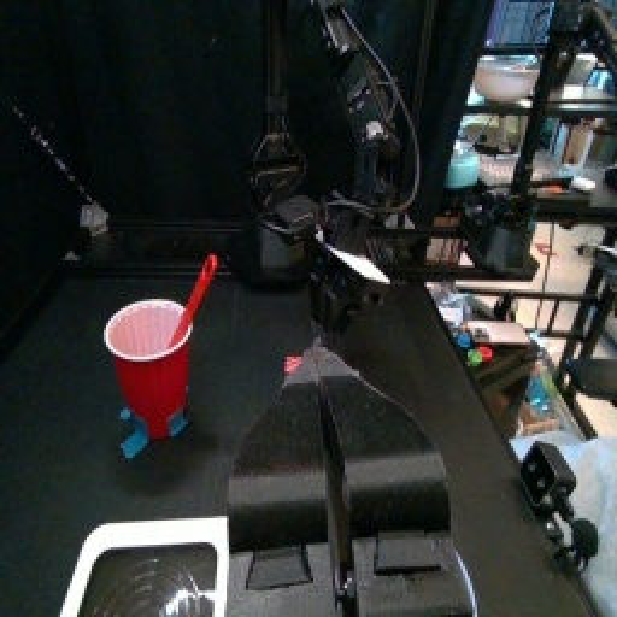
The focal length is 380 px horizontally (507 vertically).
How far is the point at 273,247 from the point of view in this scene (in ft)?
2.49

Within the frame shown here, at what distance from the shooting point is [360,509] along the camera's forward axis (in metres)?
0.06

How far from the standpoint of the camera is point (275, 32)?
1.930 ft

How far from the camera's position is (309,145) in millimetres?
954

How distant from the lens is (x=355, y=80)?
1.786ft

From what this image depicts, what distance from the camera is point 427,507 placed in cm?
6.5

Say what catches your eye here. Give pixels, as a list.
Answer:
- red cup [150,367]

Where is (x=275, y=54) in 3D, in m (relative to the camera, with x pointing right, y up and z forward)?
(-0.054, 0.309, 0.600)

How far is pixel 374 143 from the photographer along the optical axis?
0.52m

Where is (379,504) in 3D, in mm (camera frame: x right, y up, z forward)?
(12, -25, 64)

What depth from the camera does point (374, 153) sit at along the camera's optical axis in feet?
1.71
